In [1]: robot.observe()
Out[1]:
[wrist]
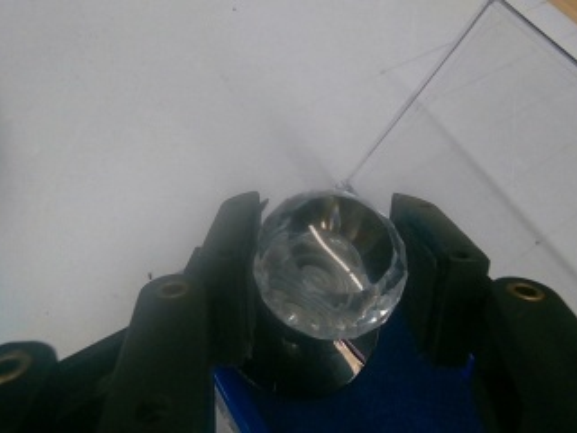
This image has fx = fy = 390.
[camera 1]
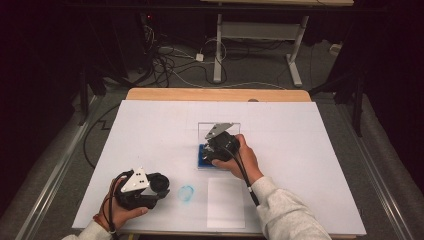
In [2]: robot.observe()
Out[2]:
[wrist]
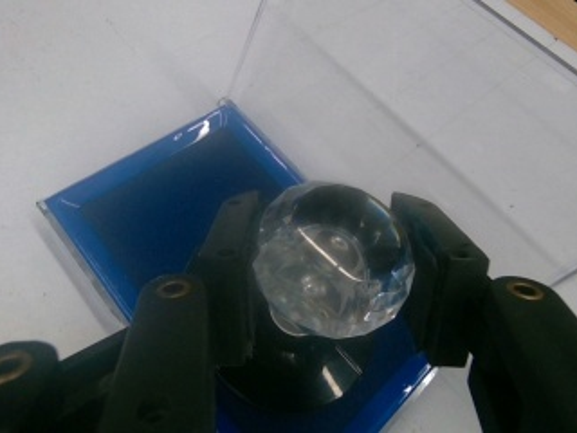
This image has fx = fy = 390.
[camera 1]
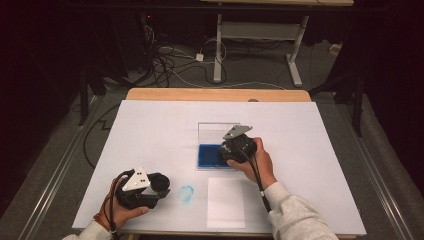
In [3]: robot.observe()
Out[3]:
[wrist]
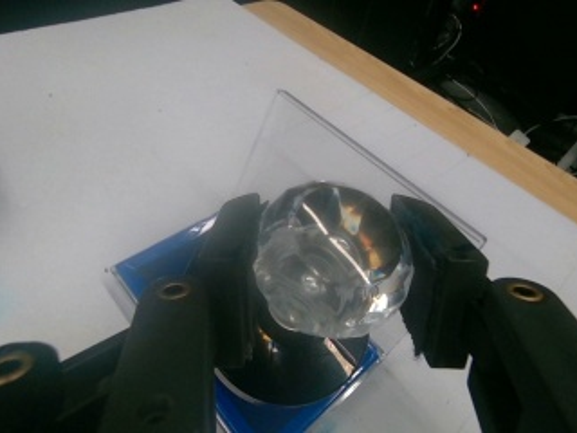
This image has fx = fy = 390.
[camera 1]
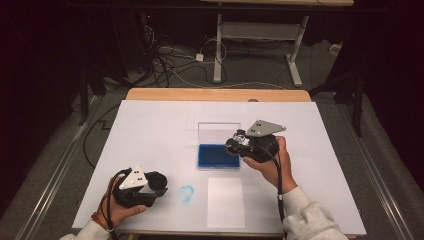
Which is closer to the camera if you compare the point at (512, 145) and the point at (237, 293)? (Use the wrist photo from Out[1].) the point at (237, 293)
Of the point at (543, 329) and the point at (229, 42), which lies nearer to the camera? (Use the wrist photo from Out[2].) the point at (543, 329)
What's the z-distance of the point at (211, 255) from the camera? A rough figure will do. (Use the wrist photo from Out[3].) 8 cm
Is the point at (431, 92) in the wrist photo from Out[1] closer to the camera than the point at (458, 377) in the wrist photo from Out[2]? no
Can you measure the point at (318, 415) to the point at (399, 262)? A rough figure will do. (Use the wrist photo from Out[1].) 6 cm
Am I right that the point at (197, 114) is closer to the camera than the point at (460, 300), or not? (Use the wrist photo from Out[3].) no
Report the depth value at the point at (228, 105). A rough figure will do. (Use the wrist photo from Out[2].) 17 cm
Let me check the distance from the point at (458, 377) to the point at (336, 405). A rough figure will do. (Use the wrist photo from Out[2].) 6 cm
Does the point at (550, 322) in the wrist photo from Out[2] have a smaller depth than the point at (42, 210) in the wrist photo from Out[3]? yes
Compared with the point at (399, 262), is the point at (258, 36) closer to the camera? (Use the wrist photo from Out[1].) no
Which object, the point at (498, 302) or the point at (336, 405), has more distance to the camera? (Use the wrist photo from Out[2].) the point at (336, 405)
